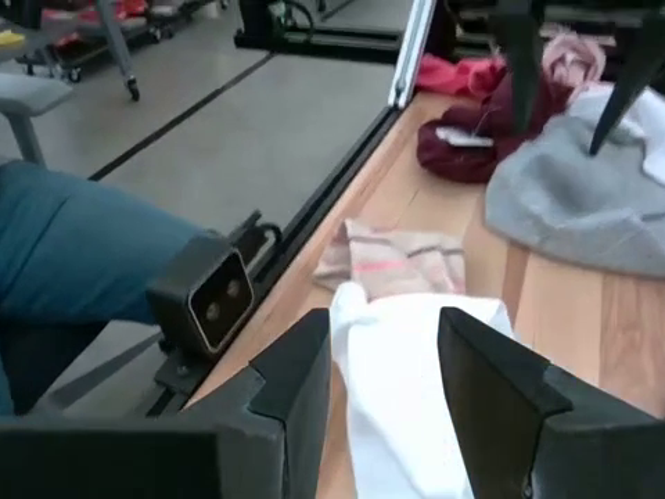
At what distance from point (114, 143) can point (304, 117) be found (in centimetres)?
95.1

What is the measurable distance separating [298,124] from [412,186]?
2008mm

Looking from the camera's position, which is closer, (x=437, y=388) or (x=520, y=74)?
(x=437, y=388)

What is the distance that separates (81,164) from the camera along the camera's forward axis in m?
2.084

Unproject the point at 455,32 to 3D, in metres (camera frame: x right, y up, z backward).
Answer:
(0.141, 0.249, -0.511)

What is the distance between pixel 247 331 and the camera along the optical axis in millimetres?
256

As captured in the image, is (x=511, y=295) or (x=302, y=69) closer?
(x=511, y=295)

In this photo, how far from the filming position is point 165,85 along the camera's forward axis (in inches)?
109.03

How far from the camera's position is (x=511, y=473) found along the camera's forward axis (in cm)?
6.8

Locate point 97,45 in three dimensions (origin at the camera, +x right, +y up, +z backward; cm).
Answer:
(-151.3, 131.6, -289.0)

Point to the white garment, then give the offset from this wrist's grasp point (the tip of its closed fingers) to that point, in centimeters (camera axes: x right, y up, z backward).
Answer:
[409,368], offset (1.8, -2.7, -6.6)

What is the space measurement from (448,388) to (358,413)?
93 millimetres

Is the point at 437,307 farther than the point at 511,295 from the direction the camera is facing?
No

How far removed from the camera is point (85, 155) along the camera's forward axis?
2152 millimetres

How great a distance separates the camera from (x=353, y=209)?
1.103 feet

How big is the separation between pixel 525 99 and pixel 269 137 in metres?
1.977

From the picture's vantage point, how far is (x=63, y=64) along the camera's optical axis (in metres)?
2.733

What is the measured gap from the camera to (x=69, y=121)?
2.456 m
